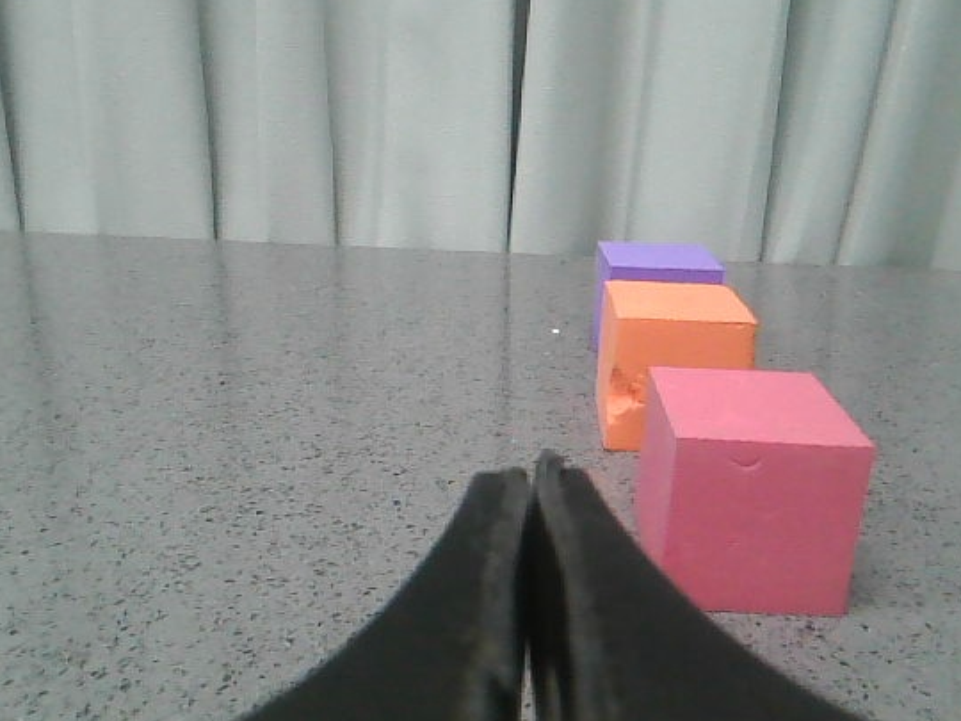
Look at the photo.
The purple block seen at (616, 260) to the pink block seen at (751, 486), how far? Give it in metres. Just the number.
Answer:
0.222
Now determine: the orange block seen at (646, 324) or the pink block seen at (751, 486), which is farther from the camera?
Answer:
orange block
